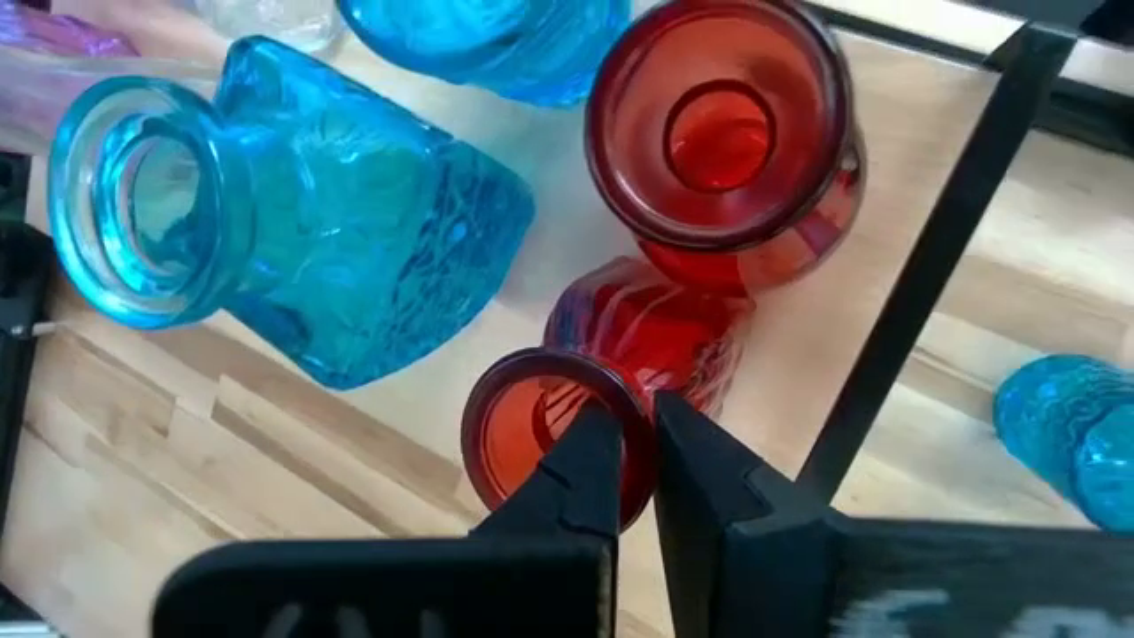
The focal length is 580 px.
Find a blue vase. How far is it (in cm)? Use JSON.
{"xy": [277, 204], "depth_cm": 11.2}
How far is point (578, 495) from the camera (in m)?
0.067
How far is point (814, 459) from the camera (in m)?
0.163
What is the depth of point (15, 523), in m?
0.592
